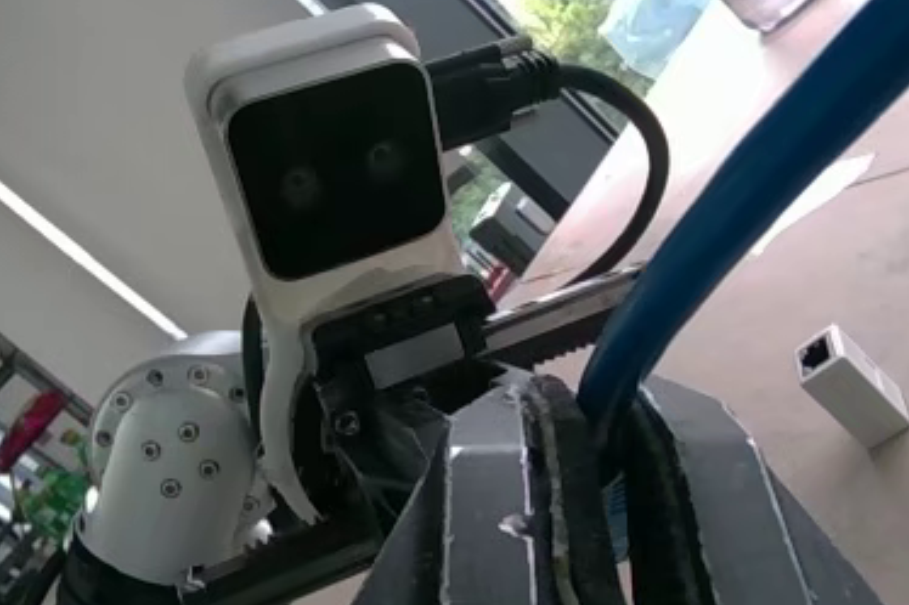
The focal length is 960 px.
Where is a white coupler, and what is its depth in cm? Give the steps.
Pixel: (854, 387)
Edges: (807, 343), (896, 436)
Size in the image = √((896 - 807)² + (436 - 343)²) = 129 px
Real size ≈ 4.0 cm
Depth = focal length · real size / size in the image = 960 · 4.0 / 129 = 29.8 cm
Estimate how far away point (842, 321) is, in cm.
36.2
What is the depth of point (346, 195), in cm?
19.9
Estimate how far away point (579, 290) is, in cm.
21.8
